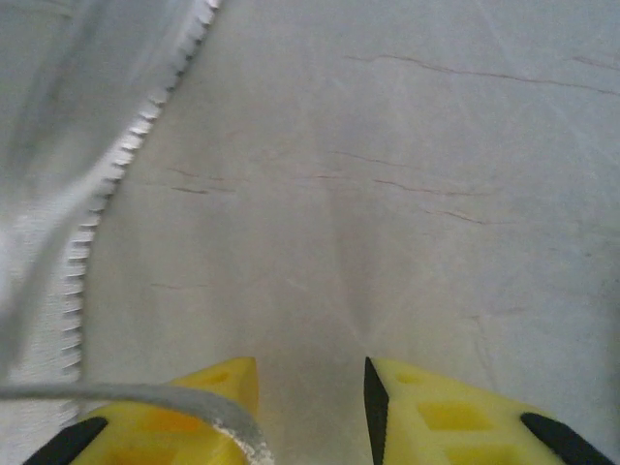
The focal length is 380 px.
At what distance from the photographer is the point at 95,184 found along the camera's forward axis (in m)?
0.108

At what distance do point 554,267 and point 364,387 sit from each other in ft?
0.178

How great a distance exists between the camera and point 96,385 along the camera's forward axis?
0.350 feet

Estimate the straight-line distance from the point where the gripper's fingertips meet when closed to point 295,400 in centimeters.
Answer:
1.1

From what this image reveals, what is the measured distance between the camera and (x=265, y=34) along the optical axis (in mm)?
102

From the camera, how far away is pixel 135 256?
0.106 meters

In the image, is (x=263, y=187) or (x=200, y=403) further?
(x=263, y=187)

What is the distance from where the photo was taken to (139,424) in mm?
63

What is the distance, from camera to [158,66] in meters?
0.106

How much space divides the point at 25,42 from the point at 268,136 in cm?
8.0

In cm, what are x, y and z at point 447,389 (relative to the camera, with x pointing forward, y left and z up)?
(7.3, -2.7, -3.0)

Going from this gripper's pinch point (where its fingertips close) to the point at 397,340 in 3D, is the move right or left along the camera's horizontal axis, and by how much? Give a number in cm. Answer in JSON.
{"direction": "right", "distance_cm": 2.2}

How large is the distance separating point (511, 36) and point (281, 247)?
78mm

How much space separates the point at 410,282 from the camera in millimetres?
96

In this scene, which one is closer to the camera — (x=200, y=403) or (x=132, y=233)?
(x=200, y=403)

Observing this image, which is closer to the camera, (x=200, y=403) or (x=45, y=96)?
(x=200, y=403)

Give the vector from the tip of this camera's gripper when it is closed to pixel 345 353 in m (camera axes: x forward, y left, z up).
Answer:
(0.005, -0.009, 0.004)

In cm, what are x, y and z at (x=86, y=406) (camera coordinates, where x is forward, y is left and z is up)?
(10.8, 6.3, -4.9)

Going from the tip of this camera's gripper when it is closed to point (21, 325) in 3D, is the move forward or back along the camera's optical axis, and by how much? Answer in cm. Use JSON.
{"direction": "forward", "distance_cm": 1.7}

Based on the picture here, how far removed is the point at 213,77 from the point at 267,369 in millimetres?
80

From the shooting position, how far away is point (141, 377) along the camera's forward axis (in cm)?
10.5

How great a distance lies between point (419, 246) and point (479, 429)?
1.75 inches

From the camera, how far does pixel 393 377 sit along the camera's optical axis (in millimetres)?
79

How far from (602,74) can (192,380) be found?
0.118 meters

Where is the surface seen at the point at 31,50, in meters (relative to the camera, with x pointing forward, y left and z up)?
(0.111, 0.081, 0.054)
